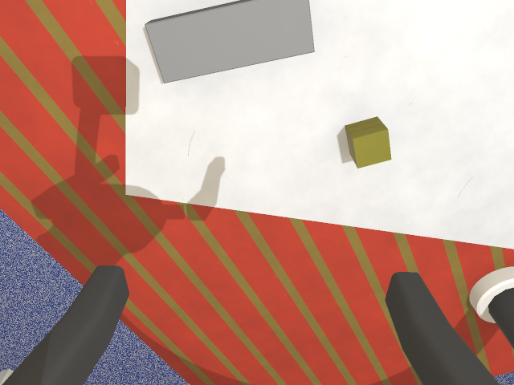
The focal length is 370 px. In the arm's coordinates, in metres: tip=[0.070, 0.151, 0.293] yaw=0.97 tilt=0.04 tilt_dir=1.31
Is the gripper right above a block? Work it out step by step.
Block: pixel (230, 37)
Spot straight below the gripper: (249, 71)
Error right in the image ≈ -0.017 m
Error up in the image ≈ 0.033 m
Image right, in the arm's axes = (cos(yaw), sin(yaw)) = (cos(0.97), sin(0.97)) = (0.565, 0.825)
Image up, in the arm's axes = (-sin(yaw), cos(yaw)) = (-0.825, 0.565)
Move = error right * image right + error up * image up = -0.017 * (0.565, 0.825) + 0.033 * (-0.825, 0.565) = (-0.037, 0.005) m
Target = tip + move = (0.070, 0.151) + (-0.037, 0.005) = (0.033, 0.156) m
Distance to move = sqrt((-0.037)^2 + 0.005^2) = 0.037 m
Lined up (within 0.02 m)? 0.037 >= 0.02, so no
